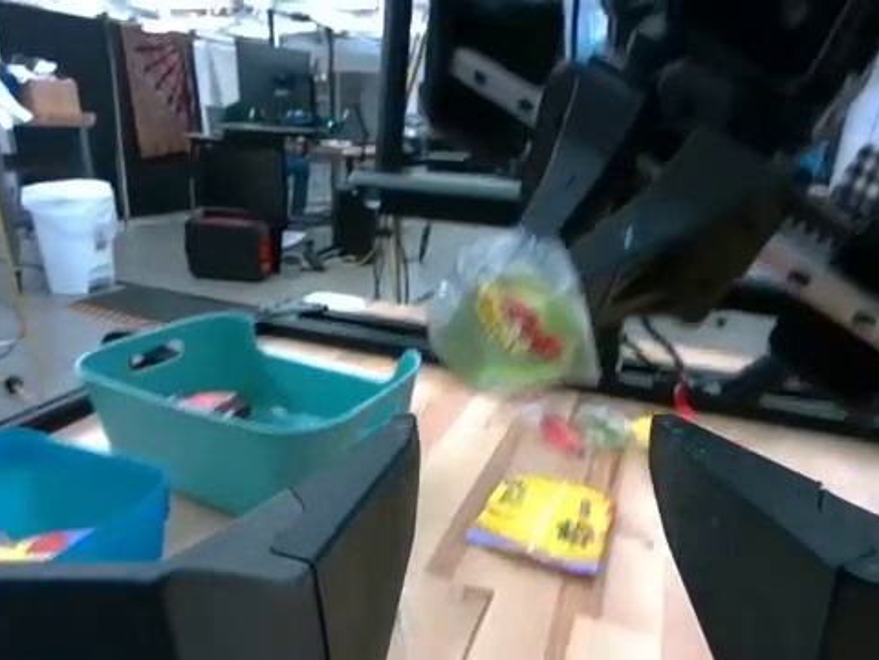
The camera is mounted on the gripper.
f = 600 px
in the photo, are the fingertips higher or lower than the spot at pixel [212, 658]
Higher

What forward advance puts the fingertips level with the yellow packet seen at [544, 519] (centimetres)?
21.1 cm

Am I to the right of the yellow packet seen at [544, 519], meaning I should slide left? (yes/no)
No

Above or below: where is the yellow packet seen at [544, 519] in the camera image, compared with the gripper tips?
Below

